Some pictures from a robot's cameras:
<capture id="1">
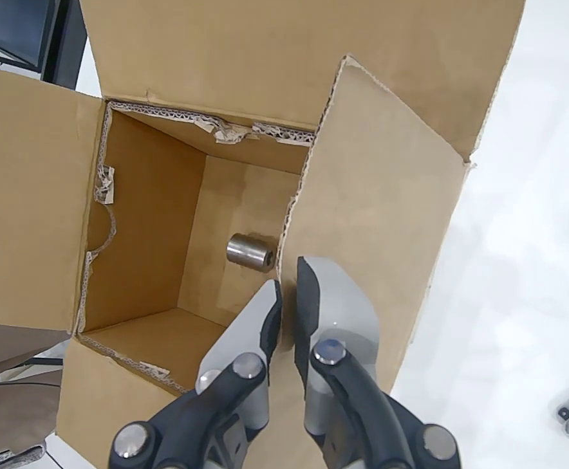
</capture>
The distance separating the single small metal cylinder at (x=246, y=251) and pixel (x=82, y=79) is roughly 479 mm.
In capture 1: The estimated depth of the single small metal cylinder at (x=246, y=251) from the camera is 352 mm.
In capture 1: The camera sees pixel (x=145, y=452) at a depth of 63 mm.
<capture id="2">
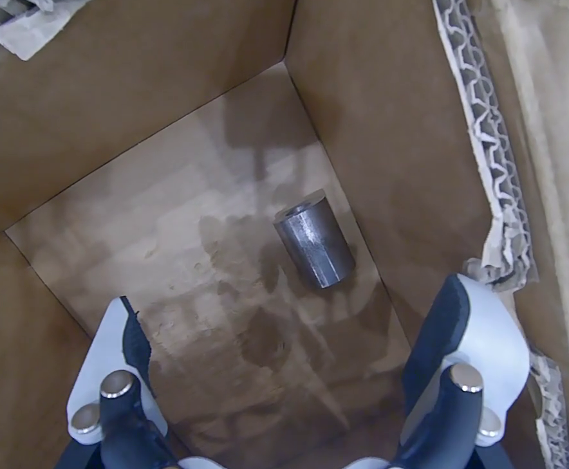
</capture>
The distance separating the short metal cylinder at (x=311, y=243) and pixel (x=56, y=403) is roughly 191 mm.
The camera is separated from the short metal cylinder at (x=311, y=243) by 202 mm.
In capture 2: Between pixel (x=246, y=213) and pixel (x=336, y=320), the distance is 108 mm.
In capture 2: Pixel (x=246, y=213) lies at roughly 224 mm from the camera.
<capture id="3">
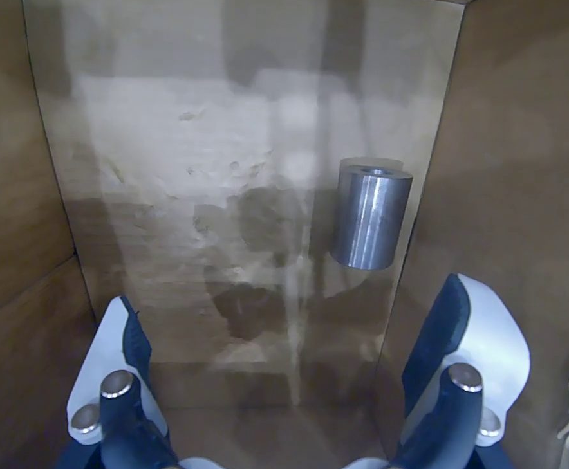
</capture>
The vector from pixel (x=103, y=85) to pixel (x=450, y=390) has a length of 203 mm.
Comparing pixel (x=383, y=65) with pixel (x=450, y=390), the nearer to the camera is pixel (x=450, y=390).
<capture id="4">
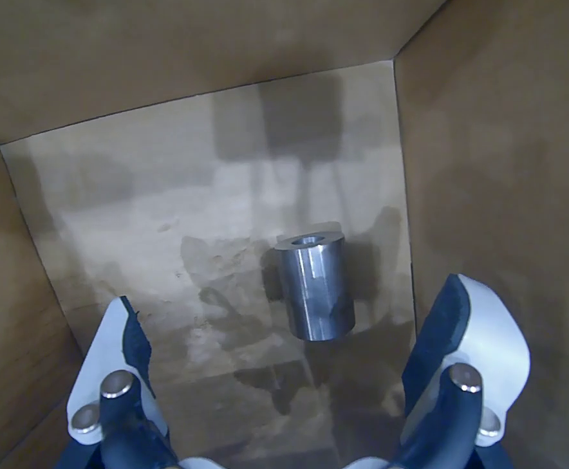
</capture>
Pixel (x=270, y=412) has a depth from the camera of 204 mm.
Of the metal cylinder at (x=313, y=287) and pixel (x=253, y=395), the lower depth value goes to the metal cylinder at (x=313, y=287).
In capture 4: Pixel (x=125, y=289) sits 190 mm from the camera.
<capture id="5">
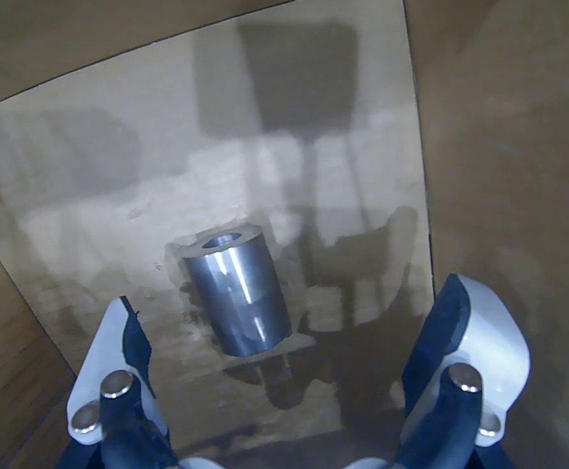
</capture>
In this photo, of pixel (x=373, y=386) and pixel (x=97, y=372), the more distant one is pixel (x=373, y=386).
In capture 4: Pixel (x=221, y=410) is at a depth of 203 mm.
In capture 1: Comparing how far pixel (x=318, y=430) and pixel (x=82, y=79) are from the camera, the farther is pixel (x=82, y=79).
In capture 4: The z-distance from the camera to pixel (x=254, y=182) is 182 mm.
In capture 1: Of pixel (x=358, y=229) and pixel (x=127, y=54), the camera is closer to pixel (x=358, y=229).
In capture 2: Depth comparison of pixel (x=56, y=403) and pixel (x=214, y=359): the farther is pixel (x=214, y=359).
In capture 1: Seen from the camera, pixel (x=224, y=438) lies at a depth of 72 mm.
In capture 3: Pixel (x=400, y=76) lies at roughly 173 mm from the camera.
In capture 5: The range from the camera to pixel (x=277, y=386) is 188 mm.
